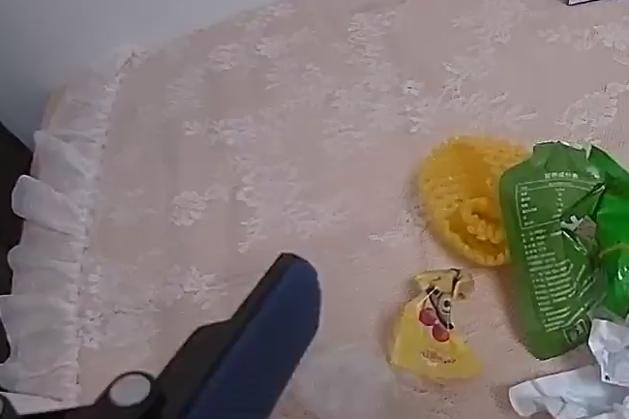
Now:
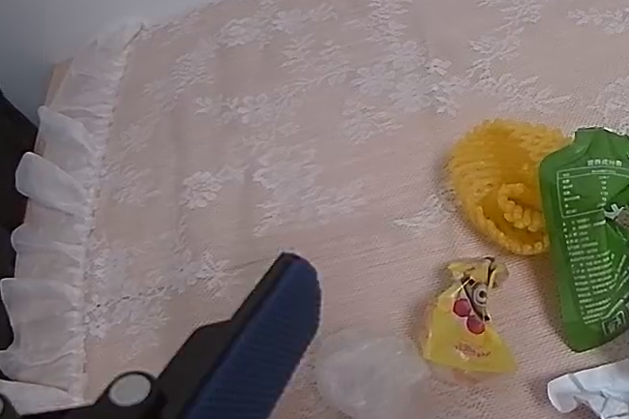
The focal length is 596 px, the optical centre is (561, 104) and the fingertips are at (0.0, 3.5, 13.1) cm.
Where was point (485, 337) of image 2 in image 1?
[450, 344]
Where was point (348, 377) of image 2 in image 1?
[324, 382]
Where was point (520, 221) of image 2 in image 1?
[482, 233]
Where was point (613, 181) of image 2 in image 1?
[569, 193]
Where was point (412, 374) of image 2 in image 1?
[382, 380]
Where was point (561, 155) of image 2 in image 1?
[521, 169]
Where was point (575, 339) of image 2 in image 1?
[538, 346]
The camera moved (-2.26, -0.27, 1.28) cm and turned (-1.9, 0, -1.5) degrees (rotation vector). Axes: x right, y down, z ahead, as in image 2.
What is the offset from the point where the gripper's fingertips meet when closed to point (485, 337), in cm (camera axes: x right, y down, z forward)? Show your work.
Same point in image 1: (450, 344)
Lens distortion: too large to triangulate
Depth ≈ 28.0 cm
Right of the camera ≈ -3.8 cm
Down from the camera ≈ 11.6 cm
From the fingertips = (right, down, depth) − fingertips = (-3.8, 11.6, 28.0) − (0.0, 3.5, 13.1) = (-3.8, 8.1, 14.9) cm
Would closing now pinch that exact spot? no
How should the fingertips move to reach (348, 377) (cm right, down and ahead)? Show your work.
Same point in image 1: (324, 382)
Lens distortion: too large to triangulate
Depth ≈ 27.7 cm
Right of the camera ≈ -11.3 cm
Down from the camera ≈ 14.4 cm
From the fingertips = (right, down, depth) − fingertips = (-11.3, 14.4, 27.7) − (0.0, 3.5, 13.1) = (-11.3, 10.9, 14.6) cm
Would closing now pinch that exact spot? no
